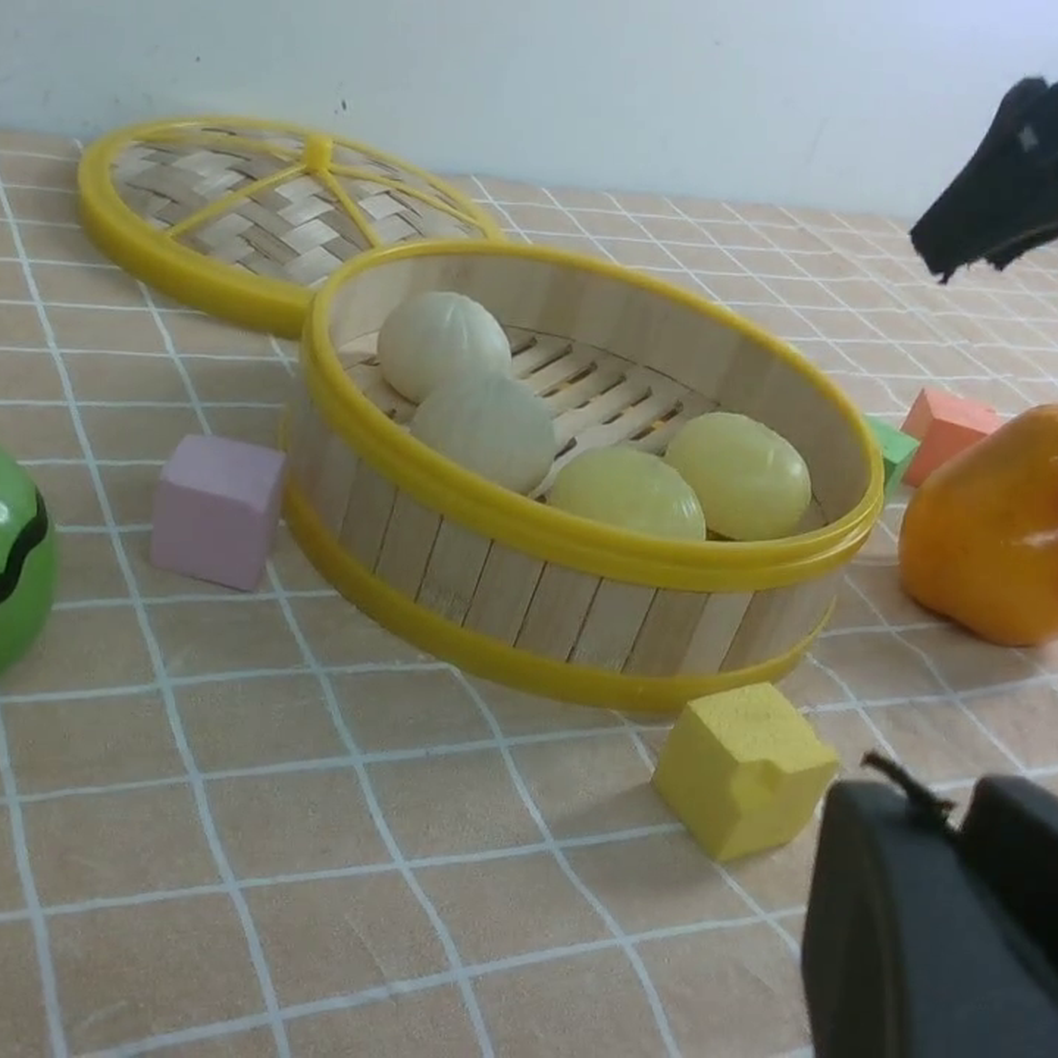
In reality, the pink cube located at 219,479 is 4 centimeters wide.
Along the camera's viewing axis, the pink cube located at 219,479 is 42 centimeters out.
